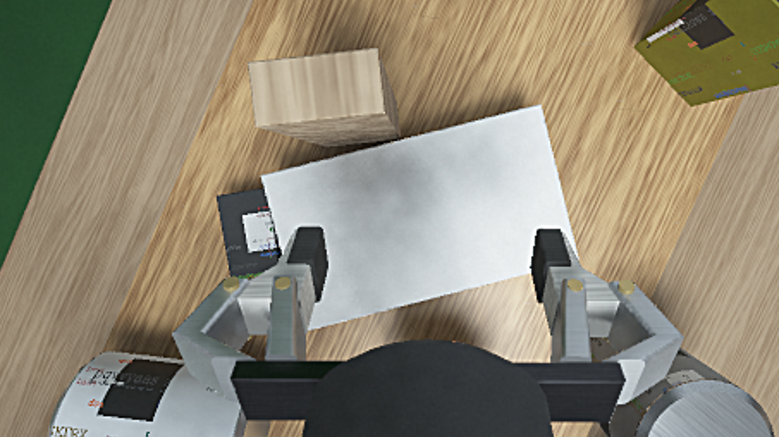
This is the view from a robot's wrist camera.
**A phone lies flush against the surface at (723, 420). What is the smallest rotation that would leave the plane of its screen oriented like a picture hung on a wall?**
90 degrees

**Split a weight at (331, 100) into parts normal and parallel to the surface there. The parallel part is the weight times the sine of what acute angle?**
0 degrees

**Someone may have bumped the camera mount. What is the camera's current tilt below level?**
84 degrees

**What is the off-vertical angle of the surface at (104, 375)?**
28 degrees

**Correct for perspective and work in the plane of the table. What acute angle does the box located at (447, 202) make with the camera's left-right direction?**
15 degrees

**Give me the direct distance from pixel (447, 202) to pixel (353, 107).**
5 inches

